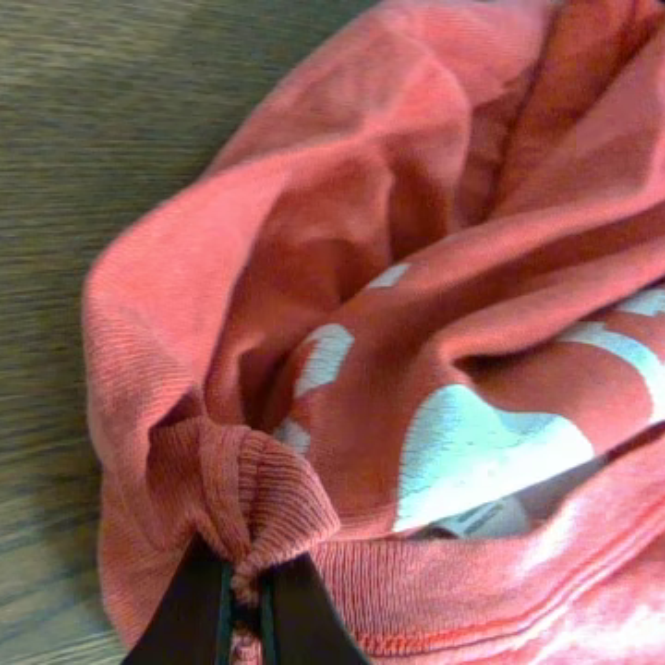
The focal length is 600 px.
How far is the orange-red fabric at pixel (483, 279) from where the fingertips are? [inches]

3.2in, roughly.

